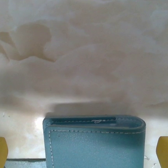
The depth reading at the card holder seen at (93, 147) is 10.3 centimeters.
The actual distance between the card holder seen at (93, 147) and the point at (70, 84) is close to 4.8 centimeters.
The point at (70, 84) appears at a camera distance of 11.6 centimeters.
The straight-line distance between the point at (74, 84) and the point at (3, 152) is 6.4 centimeters.
